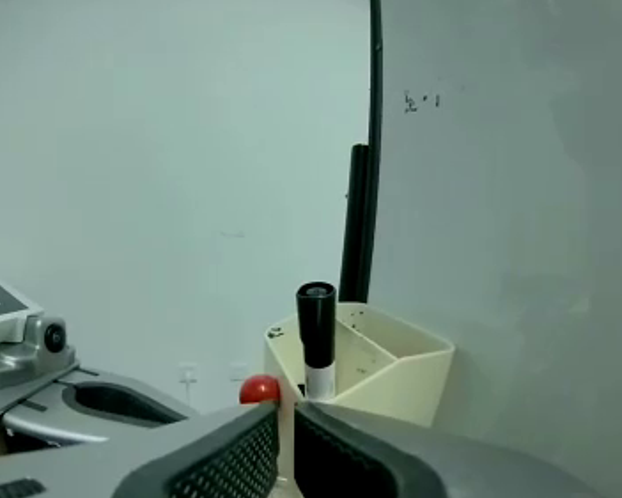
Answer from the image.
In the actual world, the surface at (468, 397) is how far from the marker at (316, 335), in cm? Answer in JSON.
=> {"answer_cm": 11.4}
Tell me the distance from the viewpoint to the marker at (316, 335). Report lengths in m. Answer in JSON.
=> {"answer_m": 0.119}
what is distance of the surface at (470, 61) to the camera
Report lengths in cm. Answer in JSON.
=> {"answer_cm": 16.5}
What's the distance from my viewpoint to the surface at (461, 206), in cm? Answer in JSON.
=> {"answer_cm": 17.4}
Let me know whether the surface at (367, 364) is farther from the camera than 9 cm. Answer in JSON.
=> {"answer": true}
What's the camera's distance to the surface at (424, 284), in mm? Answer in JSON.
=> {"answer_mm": 198}
